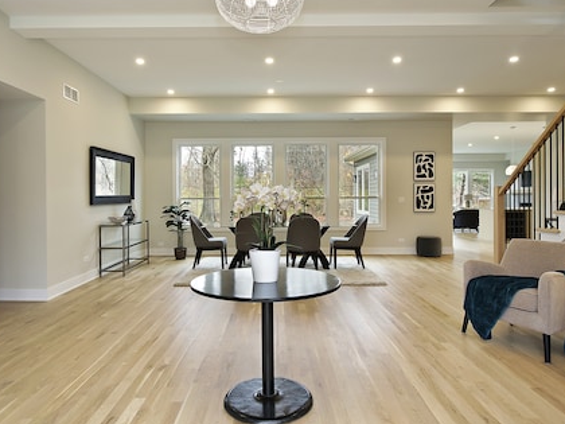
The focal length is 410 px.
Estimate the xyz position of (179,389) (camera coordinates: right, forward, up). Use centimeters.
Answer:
(-67, 265, -115)

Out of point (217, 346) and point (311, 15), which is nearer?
point (217, 346)

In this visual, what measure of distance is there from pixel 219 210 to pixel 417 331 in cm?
568

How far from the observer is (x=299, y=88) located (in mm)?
7177

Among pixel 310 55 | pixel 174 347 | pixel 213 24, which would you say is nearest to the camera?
pixel 174 347

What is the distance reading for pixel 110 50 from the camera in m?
5.17

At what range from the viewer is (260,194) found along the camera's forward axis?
8.00 feet

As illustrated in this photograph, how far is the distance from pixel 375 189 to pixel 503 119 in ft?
9.33

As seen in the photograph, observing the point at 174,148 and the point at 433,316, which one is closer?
the point at 433,316

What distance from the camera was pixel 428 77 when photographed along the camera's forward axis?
665 cm

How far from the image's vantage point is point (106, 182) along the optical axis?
21.5 feet

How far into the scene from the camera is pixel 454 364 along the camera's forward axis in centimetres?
314

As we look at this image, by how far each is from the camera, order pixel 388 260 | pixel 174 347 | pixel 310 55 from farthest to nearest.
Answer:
pixel 388 260, pixel 310 55, pixel 174 347

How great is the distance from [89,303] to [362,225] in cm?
433

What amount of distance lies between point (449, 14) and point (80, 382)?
188 inches

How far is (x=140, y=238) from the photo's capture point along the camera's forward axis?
8.11 metres

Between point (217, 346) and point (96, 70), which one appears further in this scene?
point (96, 70)

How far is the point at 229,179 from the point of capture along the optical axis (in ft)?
28.7

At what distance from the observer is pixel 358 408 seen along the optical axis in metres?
2.45

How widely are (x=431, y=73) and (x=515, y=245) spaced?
3.52 metres

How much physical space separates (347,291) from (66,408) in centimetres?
382

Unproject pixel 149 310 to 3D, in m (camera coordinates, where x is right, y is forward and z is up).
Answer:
(-1.48, 4.50, -1.09)

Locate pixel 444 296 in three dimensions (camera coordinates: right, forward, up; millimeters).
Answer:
(2024, 5282, -1060)
